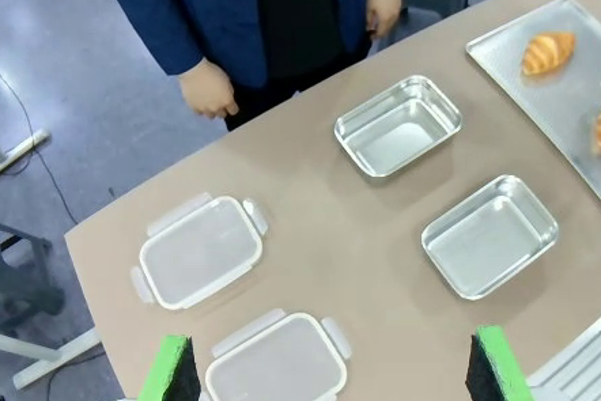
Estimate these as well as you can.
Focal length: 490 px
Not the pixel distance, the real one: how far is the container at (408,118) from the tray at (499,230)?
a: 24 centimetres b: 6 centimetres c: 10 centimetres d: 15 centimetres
a: 24 centimetres

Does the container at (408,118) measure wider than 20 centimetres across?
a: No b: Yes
a: No

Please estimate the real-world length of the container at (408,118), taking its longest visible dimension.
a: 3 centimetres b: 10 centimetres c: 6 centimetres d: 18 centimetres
d: 18 centimetres

